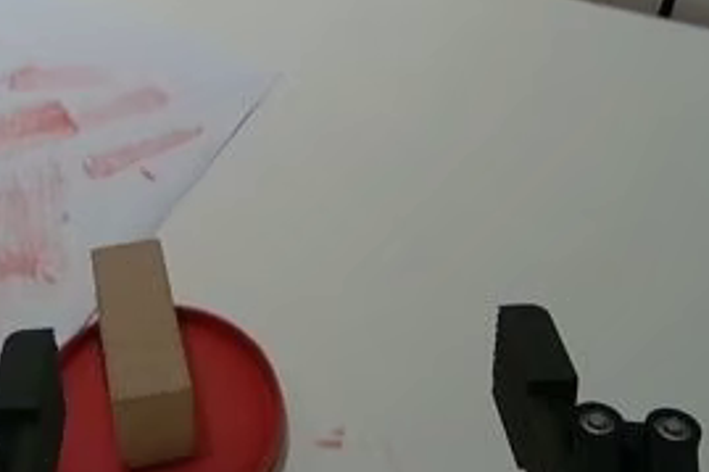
To grasp the stamp at pixel (146, 357), what opening width is needed (m)?
Answer: approx. 0.018 metres
I'd like the real length of the stamp at pixel (146, 357), please. In m, please.
Answer: approx. 0.054 metres
depth of the stamp at pixel (146, 357)
In m, please.
Answer: approx. 0.243 metres
